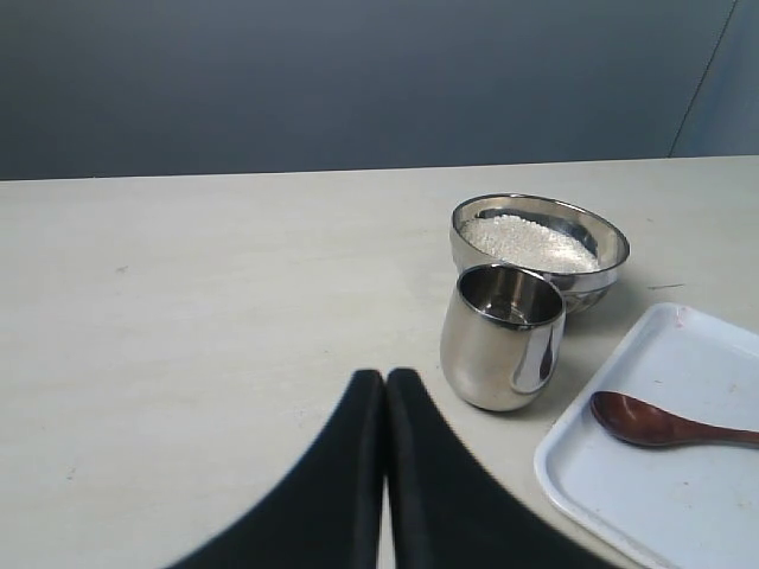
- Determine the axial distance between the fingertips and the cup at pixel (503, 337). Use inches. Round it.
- Roughly 6 in ahead of the tips.
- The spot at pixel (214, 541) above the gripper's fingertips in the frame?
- No.
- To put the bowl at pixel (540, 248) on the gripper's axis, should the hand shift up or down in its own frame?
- It's down.
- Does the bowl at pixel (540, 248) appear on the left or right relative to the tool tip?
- I'd say right.
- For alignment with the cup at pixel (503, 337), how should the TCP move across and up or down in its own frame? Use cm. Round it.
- You'd move 6 cm right and 7 cm down.
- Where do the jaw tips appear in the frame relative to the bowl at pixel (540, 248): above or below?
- The jaw tips appear below the bowl at pixel (540, 248) in the frame.
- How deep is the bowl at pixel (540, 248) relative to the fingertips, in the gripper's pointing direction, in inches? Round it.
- About 12 in.
